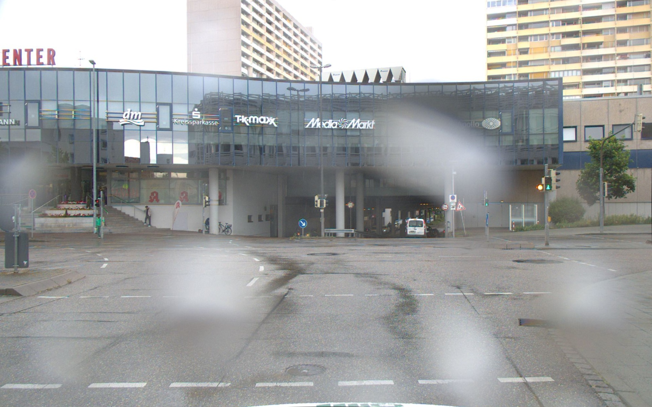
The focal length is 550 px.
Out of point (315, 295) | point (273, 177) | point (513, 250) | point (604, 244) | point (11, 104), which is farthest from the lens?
point (273, 177)

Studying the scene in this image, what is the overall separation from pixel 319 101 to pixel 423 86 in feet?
30.3

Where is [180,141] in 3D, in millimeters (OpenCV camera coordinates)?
(-11949, -4442, 43325)

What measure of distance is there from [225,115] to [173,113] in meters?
4.07

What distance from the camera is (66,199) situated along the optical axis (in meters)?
48.4

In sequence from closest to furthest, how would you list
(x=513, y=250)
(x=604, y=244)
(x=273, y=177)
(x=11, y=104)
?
(x=513, y=250) < (x=604, y=244) < (x=11, y=104) < (x=273, y=177)

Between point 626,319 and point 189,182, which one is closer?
point 626,319

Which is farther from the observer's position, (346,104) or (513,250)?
(346,104)

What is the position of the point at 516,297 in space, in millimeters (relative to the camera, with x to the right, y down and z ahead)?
(3078, 1551, 9120)

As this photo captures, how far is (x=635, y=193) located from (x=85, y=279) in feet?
169

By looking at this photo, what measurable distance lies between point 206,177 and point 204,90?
8329mm

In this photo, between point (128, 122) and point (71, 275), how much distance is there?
32817mm

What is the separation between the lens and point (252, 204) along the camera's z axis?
53.7 metres

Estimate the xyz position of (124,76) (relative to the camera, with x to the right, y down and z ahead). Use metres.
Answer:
(-15.98, -9.15, 42.43)

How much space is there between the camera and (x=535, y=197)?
53449 millimetres

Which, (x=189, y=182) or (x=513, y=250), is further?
(x=189, y=182)

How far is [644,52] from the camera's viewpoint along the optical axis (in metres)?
6.64

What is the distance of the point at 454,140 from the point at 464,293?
39.5 m

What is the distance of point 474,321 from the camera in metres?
7.19

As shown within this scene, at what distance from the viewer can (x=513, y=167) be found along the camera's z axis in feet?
166

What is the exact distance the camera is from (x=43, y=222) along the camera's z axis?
4183cm

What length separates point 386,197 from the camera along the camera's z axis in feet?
222

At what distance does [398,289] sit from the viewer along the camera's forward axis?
10165mm
